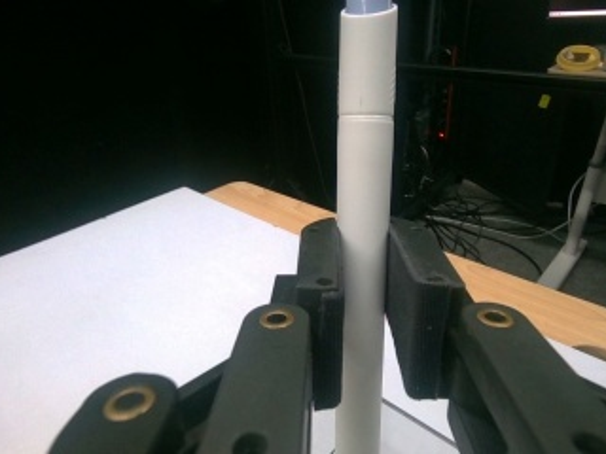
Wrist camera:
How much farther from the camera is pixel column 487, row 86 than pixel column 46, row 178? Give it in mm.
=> ~208 millimetres
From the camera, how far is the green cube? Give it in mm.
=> green cube not visible
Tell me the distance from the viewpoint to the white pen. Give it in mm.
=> ~92 millimetres
